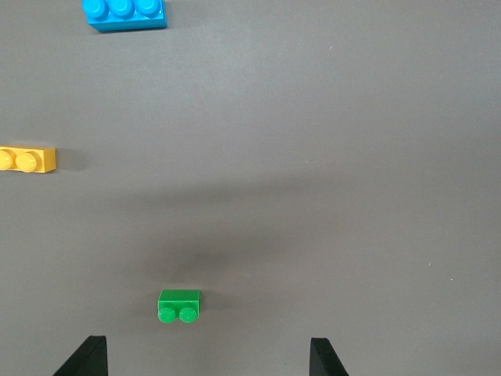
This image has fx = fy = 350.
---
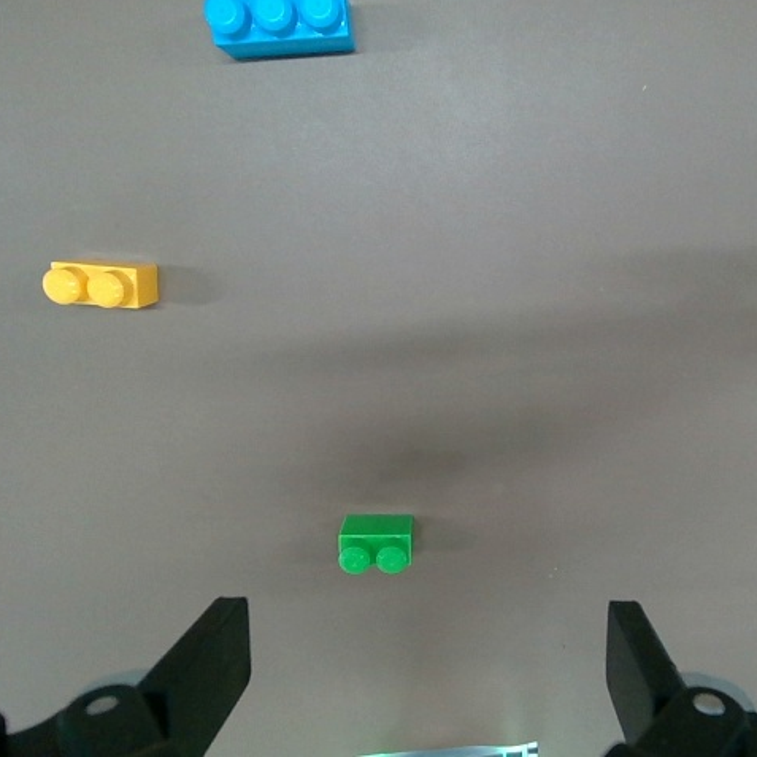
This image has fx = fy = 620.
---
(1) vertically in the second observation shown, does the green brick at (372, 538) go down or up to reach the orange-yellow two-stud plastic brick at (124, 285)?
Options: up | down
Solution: up
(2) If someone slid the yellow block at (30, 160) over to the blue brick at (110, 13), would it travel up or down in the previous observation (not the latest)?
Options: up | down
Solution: up
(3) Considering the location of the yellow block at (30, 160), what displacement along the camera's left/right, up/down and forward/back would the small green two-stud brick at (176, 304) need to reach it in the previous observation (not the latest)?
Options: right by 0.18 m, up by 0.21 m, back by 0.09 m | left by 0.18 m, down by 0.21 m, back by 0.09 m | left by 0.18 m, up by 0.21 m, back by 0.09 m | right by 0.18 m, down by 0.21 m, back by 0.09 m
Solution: left by 0.18 m, up by 0.21 m, back by 0.09 m
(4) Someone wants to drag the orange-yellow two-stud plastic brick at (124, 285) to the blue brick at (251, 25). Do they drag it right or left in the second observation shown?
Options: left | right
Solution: right
